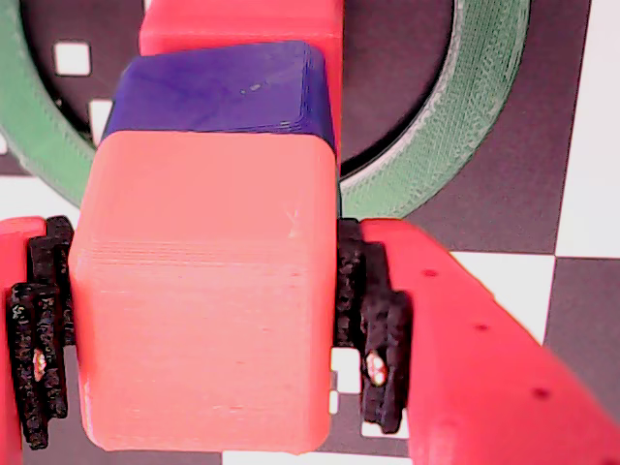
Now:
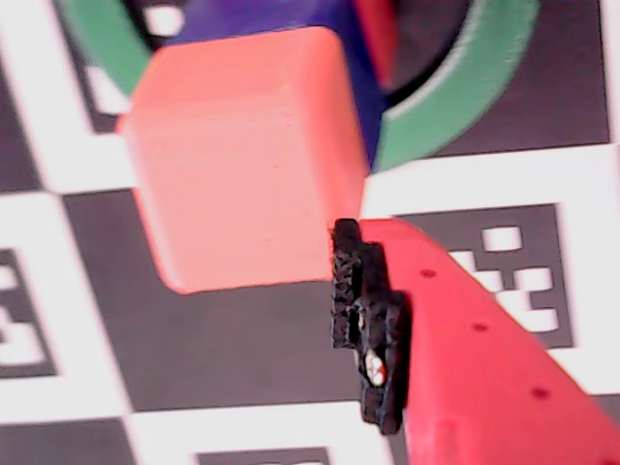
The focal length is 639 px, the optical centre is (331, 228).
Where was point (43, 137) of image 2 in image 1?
out of view
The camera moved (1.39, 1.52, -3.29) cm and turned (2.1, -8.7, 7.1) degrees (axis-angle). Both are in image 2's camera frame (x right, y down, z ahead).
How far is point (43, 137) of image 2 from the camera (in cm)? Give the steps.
Same point in image 1: out of view, so can't triangulate
Depth by eye ≈ 15.0 cm
